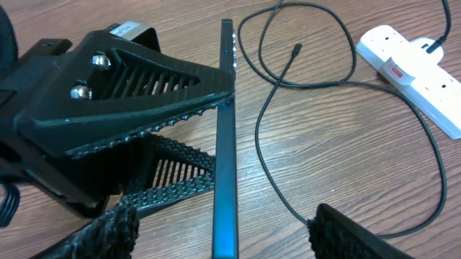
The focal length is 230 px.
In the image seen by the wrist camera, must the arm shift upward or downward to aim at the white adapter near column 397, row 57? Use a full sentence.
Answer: In the wrist camera frame, the gripper points at the white adapter by going up.
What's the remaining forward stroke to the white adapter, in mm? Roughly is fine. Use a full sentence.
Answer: For the fingertips to be even with the white adapter, the arm must advance 274 millimetres.
